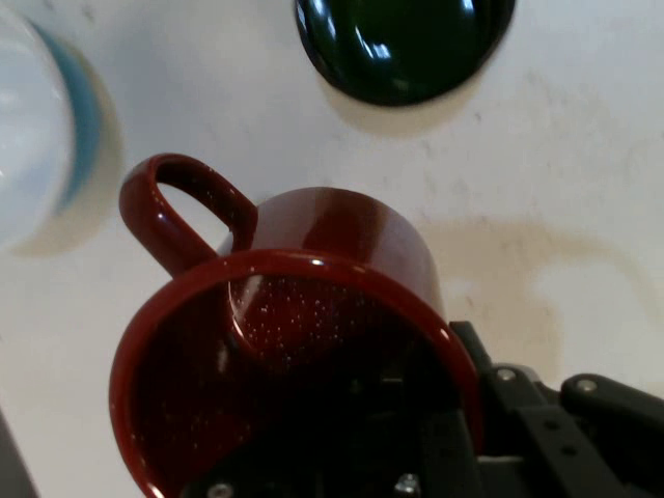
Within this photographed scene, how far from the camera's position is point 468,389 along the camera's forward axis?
0.137 m

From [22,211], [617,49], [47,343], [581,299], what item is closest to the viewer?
[617,49]

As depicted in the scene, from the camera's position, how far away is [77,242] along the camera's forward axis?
41.6 centimetres

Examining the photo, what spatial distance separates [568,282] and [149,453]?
0.257 m

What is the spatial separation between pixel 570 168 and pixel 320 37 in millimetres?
148

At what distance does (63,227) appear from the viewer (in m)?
0.416

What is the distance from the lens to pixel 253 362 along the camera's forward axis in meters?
0.212

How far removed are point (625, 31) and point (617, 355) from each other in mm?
171

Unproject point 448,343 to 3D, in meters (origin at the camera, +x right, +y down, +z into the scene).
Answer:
(0.025, 0.021, 0.135)

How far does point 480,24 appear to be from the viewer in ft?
1.038

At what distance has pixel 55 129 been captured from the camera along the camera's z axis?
378 millimetres

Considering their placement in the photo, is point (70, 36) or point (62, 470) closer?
point (70, 36)

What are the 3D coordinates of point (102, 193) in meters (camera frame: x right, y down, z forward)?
(-0.147, -0.035, 0.403)

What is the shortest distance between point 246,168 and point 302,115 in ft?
0.155

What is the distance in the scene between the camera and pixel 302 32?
0.334 m

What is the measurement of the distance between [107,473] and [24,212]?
0.655 feet

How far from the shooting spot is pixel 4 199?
400 millimetres

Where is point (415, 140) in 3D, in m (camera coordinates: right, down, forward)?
(0.046, -0.060, 0.348)

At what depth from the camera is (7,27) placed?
1.198ft

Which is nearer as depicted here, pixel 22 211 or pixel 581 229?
pixel 581 229

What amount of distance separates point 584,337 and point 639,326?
1.12 inches

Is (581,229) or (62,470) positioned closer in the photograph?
(581,229)

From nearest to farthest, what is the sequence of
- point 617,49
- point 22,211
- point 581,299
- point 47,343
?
1. point 617,49
2. point 581,299
3. point 22,211
4. point 47,343
